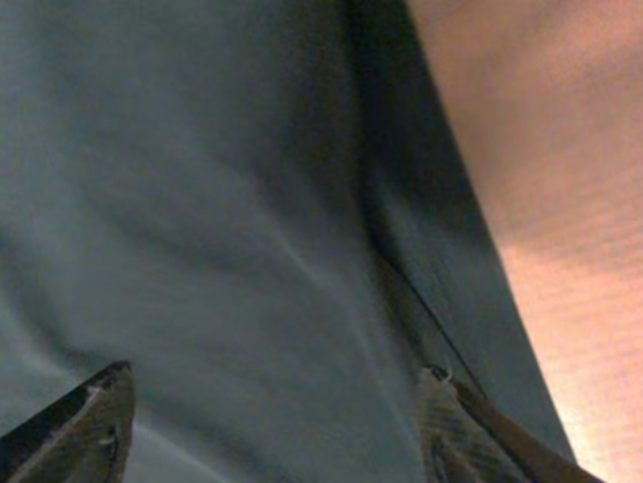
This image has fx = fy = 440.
Using depth, how far is the surface at <110, 101> from the surface at <516, 353>? Answer in a sentence. Answer: Going straight from the surface at <110, 101> to the surface at <516, 353> covers 16.4 cm.
What depth does the camera see the surface at <474, 213> at? Answer in a sentence. Answer: The z-distance from the camera to the surface at <474, 213> is 13.9 cm.
Is the surface at <576, 247> less than 33 cm from the camera? (yes/no) Answer: Yes
Estimate depth: the surface at <516, 353>. Answer in a sentence. Answer: As far as I can tell, the surface at <516, 353> is 14.5 cm from the camera.
Under 16 cm from the camera, the surface at <539, 40>? (yes/no) Answer: Yes
